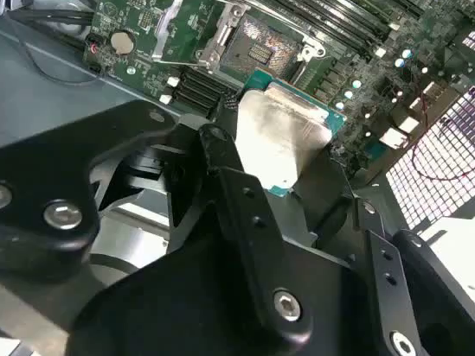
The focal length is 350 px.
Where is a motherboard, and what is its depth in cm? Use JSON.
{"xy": [355, 27], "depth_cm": 29.5}
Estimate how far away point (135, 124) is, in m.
0.096
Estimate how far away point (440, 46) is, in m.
0.303
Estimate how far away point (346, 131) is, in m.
0.358
